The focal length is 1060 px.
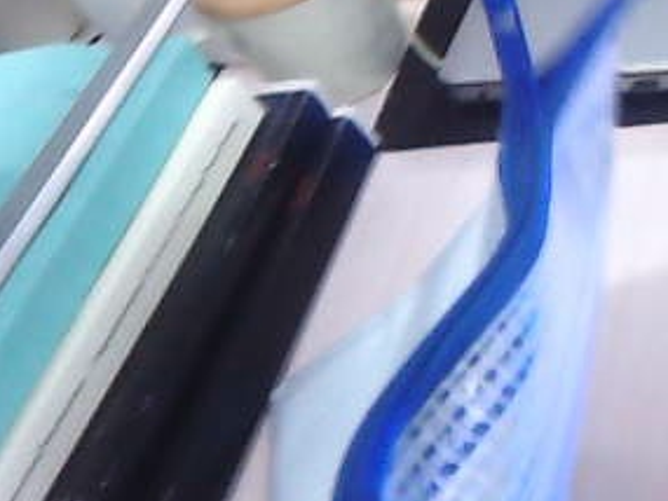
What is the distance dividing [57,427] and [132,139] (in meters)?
0.124

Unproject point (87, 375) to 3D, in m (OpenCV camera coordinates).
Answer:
(-0.089, 0.046, 0.412)

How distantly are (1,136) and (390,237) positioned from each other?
0.560ft

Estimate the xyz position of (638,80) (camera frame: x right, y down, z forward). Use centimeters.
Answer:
(13.7, -7.7, 46.7)

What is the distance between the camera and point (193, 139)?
0.479 metres

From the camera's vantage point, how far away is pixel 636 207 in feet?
1.409

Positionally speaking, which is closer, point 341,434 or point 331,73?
point 341,434

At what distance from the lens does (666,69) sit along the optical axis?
0.457 metres

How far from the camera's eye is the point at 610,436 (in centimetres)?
35.9

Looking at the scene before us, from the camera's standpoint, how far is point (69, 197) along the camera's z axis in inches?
17.08

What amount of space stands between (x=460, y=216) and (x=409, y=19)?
0.594 feet

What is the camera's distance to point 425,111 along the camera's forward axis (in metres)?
0.538

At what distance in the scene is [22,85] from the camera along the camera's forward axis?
1.673 feet

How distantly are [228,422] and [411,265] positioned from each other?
0.103m

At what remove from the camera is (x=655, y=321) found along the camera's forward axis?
0.384 metres

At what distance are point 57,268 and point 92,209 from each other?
30 mm

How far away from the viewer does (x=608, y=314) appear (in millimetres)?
396

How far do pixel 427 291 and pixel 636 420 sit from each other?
11.4 cm

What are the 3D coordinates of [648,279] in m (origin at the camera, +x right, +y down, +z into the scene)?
(0.121, 0.012, 0.400)
